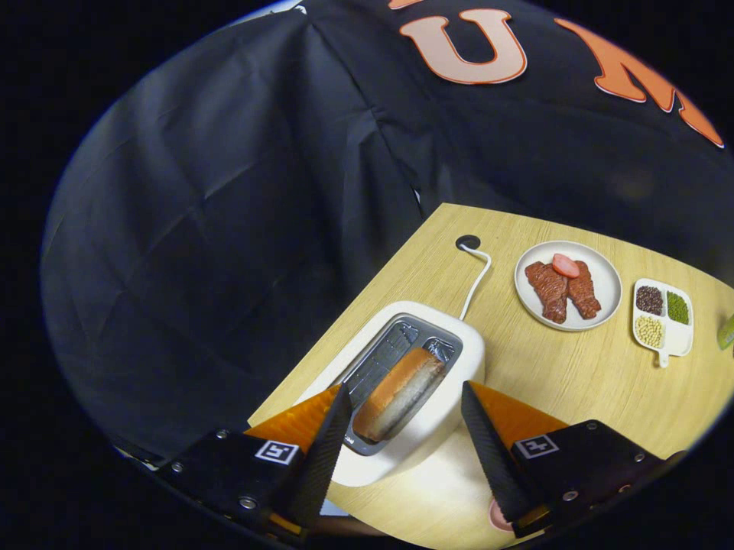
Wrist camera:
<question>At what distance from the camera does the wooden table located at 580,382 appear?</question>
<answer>8.6 in from the camera.</answer>
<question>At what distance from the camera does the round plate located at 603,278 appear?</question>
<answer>11.4 in from the camera.</answer>
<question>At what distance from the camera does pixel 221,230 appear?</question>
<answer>24.2 in from the camera.</answer>
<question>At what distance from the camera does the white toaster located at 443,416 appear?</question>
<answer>6.1 in from the camera.</answer>
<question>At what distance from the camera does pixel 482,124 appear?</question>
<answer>19.3 in from the camera.</answer>
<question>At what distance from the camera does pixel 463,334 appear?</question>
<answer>7.8 in from the camera.</answer>
